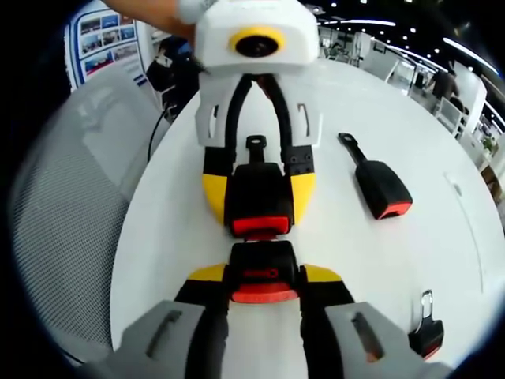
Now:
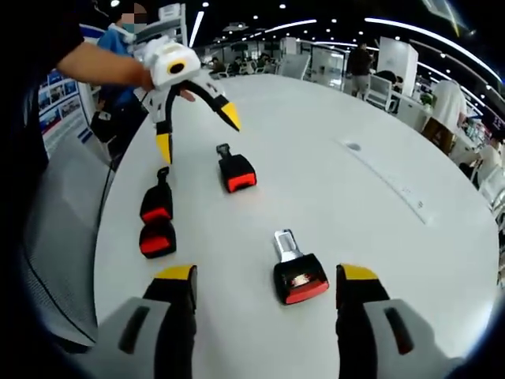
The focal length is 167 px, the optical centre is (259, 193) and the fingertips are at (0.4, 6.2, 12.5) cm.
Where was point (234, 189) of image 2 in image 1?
[384, 216]
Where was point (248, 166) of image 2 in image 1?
[403, 190]
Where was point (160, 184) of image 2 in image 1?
[254, 163]
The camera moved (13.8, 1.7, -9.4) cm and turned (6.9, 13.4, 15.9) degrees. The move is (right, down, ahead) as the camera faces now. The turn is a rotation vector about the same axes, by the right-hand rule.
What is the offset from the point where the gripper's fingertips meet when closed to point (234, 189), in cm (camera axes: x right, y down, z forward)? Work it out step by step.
Same point in image 1: (384, 216)
Lens distortion: too large to triangulate
Depth by eye ≈ 25.6 cm
Right of the camera = (x - centre x) * depth / focal length = (234 - 259) * 25.6 / 167 = -3.8 cm
Down from the camera = (y - centre y) * depth / focal length = (189 - 193) * 25.6 / 167 = -0.6 cm
From the fingertips = (right, down, depth) - fingertips = (-3.8, -0.6, 25.6) - (0.4, 6.2, 12.5) = (-4.2, -6.8, 13.1) cm
Is that point where the fingertips would close? no
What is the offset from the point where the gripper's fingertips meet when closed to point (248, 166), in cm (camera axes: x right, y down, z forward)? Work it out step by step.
Same point in image 1: (403, 190)
Lens distortion: too large to triangulate
Depth by eye ≈ 26.1 cm
Right of the camera ≈ -1.7 cm
Down from the camera ≈ -4.4 cm
From the fingertips = (right, down, depth) - fingertips = (-1.7, -4.4, 26.1) - (0.4, 6.2, 12.5) = (-2.1, -10.6, 13.6) cm
Is that point where the fingertips would close? no
